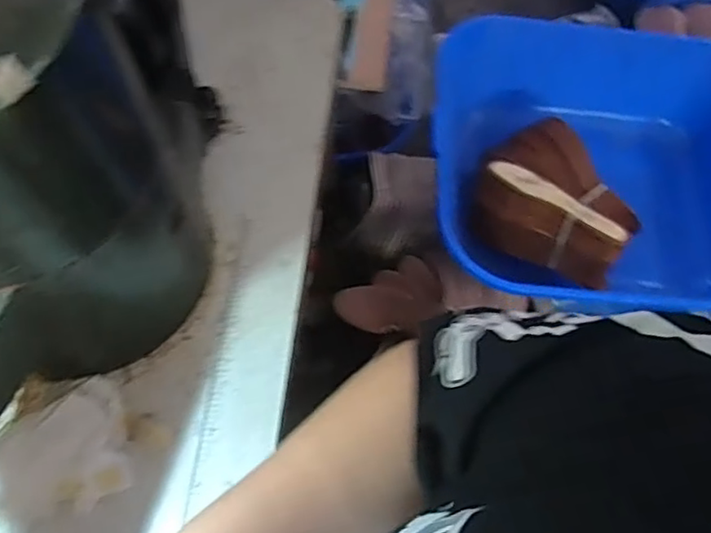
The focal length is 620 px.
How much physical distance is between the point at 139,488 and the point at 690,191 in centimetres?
101.8

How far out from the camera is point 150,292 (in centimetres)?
51.6

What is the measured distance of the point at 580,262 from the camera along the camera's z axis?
0.941 meters

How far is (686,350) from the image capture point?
219 mm

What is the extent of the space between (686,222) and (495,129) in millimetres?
389

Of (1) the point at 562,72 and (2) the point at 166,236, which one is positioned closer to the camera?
(2) the point at 166,236

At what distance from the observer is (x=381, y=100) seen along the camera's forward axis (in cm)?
133.9

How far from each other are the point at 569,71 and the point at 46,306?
3.437ft

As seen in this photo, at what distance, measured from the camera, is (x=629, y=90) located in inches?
46.11

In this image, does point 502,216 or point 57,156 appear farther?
point 502,216

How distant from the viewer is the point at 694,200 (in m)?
1.095

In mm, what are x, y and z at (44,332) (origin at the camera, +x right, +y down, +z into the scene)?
(-219, 46, 452)

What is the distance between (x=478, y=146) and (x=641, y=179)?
0.333 meters

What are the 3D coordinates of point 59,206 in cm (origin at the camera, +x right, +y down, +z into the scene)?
(-17.5, -3.7, 37.5)

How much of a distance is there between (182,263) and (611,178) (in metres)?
0.950

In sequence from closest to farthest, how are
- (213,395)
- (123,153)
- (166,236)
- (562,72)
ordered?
(123,153), (166,236), (213,395), (562,72)

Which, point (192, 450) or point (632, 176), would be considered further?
point (632, 176)

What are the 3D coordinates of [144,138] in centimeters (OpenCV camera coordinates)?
(-14.7, -9.1, 43.7)

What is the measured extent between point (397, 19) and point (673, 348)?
47.52 inches

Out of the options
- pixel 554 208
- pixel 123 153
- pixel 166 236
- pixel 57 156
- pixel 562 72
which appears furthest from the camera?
pixel 562 72

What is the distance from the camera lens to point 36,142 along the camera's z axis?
13.85 inches

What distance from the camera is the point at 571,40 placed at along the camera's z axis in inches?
44.88

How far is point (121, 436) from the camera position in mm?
534
